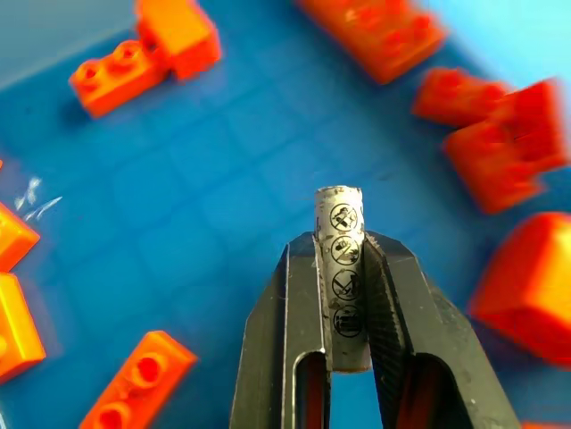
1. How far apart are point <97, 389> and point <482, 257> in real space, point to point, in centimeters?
14.5
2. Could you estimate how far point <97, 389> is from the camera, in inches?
4.7
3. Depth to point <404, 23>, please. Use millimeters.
150
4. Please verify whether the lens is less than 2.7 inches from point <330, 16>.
No.
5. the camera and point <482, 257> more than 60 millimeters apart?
Yes.
